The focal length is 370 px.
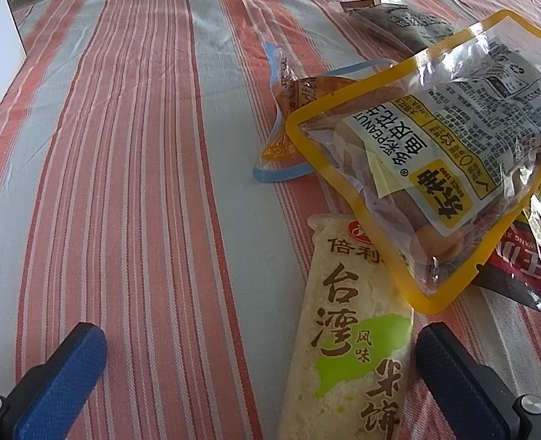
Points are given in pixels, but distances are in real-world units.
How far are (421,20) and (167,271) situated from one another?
0.249m

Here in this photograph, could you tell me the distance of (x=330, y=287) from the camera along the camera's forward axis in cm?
10.9

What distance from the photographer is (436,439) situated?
9.2 centimetres

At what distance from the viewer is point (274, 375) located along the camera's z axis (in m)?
0.107

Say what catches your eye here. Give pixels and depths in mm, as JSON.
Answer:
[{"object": "red pack", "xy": [525, 269], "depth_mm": 113}, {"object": "striped tablecloth", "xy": [135, 170], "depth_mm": 156}, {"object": "yellow-rimmed peanut bag", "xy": [460, 146], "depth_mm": 112}, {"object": "blue-rimmed pack", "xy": [282, 151], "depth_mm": 151}, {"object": "pale rice-cracker pack", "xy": [342, 357], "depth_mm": 95}]

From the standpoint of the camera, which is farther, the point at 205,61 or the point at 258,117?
the point at 205,61

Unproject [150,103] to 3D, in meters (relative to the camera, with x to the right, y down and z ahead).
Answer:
(-0.065, -0.064, 0.186)

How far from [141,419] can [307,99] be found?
0.140 metres

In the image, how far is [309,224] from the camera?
0.132 metres

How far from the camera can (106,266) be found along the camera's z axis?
12.7cm

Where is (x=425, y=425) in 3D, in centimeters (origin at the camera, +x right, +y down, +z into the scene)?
(5.0, 6.5, 9.6)

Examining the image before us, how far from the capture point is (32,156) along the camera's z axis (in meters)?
0.163

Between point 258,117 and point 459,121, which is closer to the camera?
point 459,121

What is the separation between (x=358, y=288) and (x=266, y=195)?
59 millimetres

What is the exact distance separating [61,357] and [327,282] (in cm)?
8.1

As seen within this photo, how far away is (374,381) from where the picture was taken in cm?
9.0

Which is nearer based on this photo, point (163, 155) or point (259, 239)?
point (259, 239)

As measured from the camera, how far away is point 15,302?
0.379 ft
